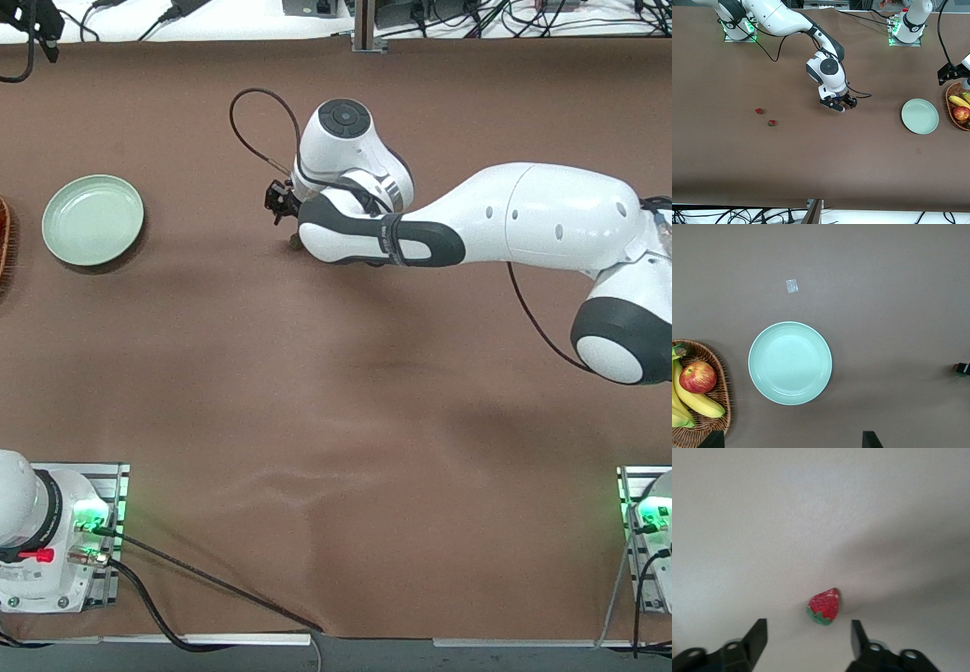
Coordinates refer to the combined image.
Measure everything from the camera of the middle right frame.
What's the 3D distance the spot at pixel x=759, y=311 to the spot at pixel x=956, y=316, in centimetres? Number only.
45.8
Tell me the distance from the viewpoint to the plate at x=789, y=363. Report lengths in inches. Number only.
22.0
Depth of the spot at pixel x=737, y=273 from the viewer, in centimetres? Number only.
55.6
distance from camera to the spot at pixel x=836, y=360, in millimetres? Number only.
562
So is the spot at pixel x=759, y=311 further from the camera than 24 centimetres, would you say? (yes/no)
yes
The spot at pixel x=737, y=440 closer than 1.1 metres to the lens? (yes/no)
yes
